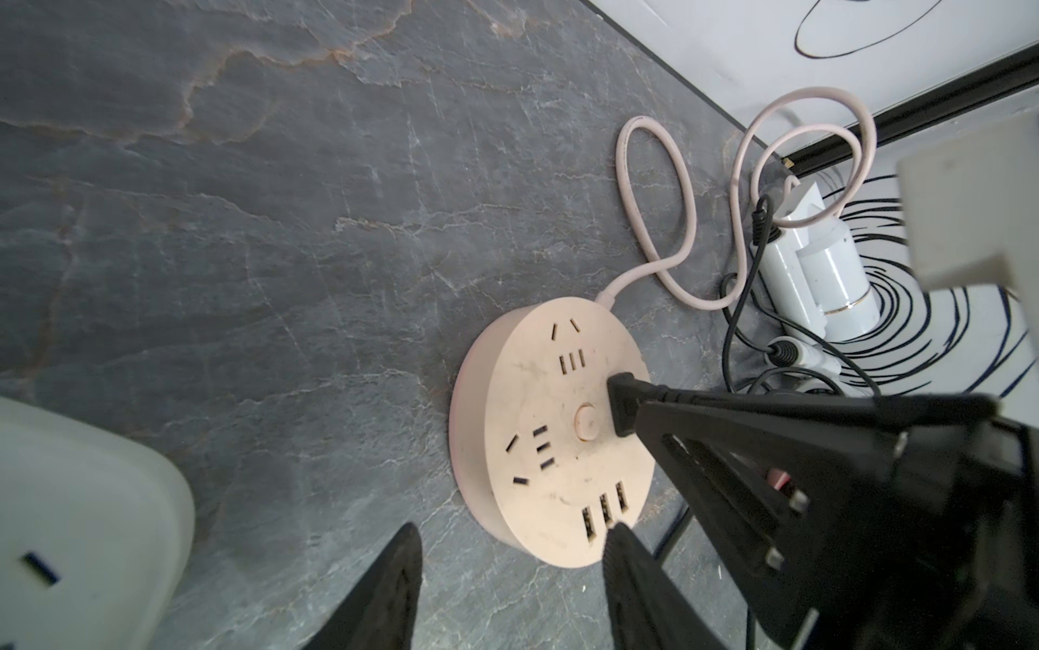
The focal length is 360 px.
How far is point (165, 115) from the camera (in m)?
0.112
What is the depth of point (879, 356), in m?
0.487
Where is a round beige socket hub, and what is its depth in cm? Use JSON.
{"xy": [550, 477], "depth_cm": 14.7}
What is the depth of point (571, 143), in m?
0.227
